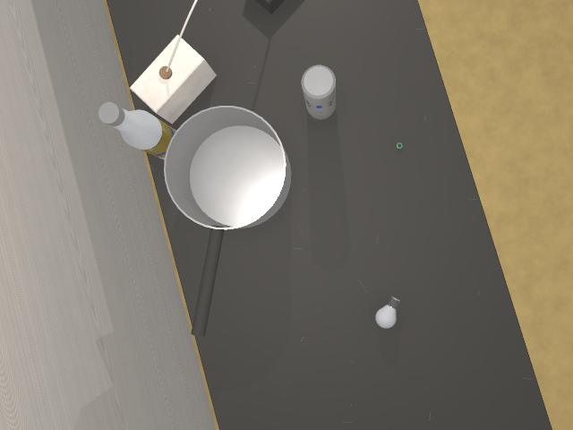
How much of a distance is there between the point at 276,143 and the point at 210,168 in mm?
131

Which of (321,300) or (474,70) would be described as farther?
(474,70)

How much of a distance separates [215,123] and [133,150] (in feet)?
3.154

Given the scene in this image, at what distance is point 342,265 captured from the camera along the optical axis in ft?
2.633

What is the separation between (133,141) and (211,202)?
0.190m

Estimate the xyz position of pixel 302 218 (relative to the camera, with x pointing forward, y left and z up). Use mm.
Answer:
(814, -29, -6)

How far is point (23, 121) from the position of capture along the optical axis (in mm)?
1047

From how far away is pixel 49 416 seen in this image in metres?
0.864

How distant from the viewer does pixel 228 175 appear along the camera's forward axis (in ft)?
2.716

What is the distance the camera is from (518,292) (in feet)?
5.125

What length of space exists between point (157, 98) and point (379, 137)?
39.5 cm

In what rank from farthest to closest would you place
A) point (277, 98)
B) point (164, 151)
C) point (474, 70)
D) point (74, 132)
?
point (474, 70)
point (74, 132)
point (277, 98)
point (164, 151)

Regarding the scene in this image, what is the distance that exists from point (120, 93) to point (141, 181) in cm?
34.6

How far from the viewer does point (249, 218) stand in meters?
0.820

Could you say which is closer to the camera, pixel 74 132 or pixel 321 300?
pixel 321 300

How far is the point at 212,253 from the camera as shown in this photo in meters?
0.705

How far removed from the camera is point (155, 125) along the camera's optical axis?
704mm

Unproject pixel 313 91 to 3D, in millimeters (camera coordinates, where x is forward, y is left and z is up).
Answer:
(685, -42, 189)

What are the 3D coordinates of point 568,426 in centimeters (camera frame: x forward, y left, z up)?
(152.8, -96.3, -72.4)

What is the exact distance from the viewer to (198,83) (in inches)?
31.82

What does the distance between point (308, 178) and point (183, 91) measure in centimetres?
27.0

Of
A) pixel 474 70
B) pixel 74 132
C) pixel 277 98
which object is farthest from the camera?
pixel 474 70
